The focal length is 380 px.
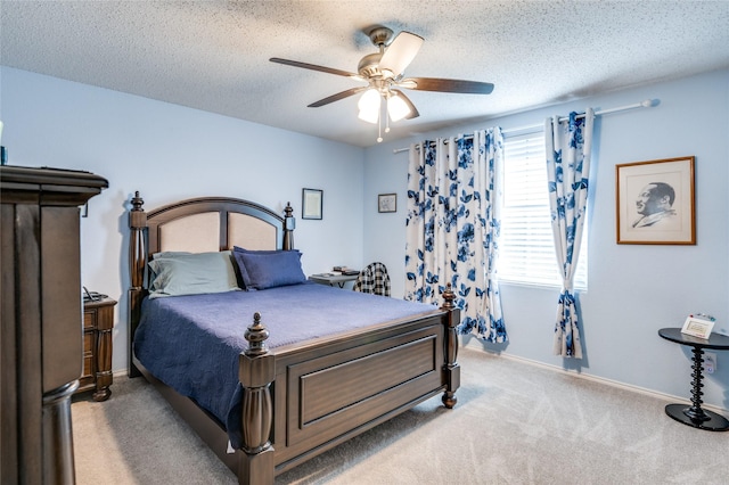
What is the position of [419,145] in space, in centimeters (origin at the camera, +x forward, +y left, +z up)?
(455, -66, 117)

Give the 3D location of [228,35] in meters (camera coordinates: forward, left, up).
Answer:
(2.38, 0.86, 1.30)

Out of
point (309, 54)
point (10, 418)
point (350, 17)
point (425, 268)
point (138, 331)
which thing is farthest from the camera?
point (425, 268)

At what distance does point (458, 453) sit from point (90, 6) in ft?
10.7

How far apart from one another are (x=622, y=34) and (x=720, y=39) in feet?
2.07

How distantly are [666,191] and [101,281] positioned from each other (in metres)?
4.70

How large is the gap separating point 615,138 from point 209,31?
323 centimetres

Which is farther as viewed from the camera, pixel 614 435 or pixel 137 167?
pixel 137 167

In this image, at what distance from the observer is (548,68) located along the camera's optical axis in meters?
2.81

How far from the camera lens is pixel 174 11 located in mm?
2135

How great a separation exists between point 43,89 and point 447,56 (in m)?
3.13

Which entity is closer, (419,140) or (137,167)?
(137,167)

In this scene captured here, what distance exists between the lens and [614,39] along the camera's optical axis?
7.82ft

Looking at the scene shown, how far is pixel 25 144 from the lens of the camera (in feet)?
9.59

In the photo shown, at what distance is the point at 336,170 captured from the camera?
509cm

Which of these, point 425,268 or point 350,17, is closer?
point 350,17

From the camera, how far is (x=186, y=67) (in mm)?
2842

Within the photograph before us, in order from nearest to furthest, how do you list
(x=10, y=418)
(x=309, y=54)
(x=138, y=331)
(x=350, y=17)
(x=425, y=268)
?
(x=10, y=418), (x=350, y=17), (x=309, y=54), (x=138, y=331), (x=425, y=268)

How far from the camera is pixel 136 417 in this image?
2.59m

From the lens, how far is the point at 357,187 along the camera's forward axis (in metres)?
5.33

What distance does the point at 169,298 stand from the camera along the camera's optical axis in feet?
9.96

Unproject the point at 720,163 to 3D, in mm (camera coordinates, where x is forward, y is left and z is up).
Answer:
(2750, -2579, 574)

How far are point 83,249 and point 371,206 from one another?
3.28 meters
